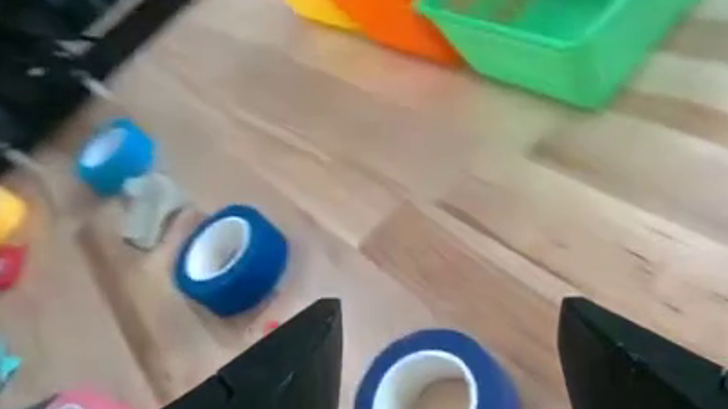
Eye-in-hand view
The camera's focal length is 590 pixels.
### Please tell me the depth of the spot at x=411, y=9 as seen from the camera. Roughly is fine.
The estimated depth of the spot at x=411, y=9 from the camera is 13 inches.

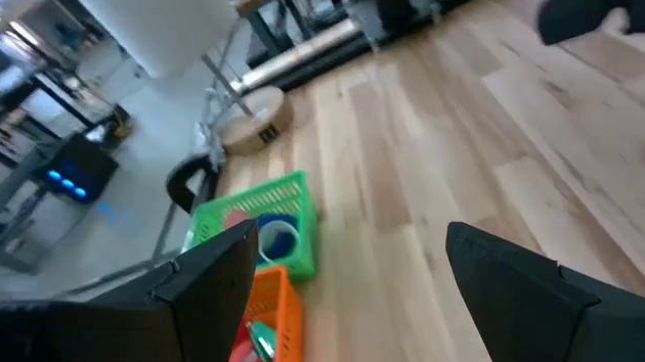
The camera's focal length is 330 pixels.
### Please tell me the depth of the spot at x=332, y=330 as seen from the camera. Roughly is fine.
The estimated depth of the spot at x=332, y=330 from the camera is 12 inches.

